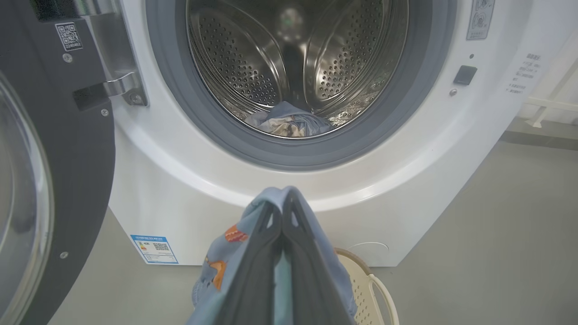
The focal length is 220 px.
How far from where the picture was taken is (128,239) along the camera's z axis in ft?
1.608

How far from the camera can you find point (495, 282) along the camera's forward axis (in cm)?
47.6

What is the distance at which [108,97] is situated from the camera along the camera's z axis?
7.86 inches

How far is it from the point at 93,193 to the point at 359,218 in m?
0.362

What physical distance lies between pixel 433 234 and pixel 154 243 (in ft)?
2.138

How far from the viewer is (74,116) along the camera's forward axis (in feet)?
0.558

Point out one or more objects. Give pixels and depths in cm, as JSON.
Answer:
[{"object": "washing machine door", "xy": [67, 158], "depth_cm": 17.1}, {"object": "blue-edged label", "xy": [156, 248], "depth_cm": 40.4}]

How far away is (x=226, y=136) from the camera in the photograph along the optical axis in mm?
279

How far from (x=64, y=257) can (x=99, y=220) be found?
4.2cm

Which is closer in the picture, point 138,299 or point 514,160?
point 138,299

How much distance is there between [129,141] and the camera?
25.8 centimetres

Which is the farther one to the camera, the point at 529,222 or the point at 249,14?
the point at 529,222

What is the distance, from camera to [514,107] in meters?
0.261

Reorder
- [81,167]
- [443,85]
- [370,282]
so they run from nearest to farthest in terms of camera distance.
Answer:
[81,167] < [443,85] < [370,282]

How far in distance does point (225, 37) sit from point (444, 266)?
2.324ft

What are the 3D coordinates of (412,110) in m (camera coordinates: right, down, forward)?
(0.155, -0.058, 0.274)

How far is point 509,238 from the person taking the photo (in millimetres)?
575

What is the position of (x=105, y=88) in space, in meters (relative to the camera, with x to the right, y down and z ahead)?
(-0.167, -0.062, 0.194)
